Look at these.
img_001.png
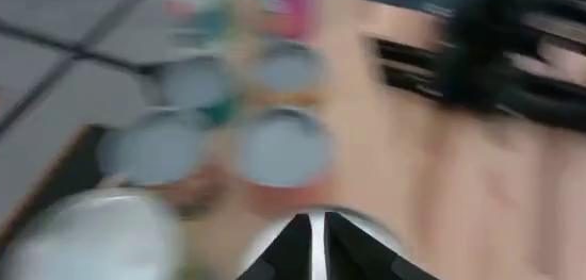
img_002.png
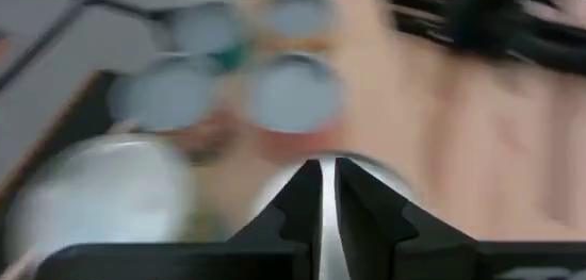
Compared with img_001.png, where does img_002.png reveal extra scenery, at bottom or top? Bottom
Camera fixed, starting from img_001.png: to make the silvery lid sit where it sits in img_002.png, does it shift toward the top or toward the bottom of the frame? Toward the top
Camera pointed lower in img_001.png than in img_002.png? No
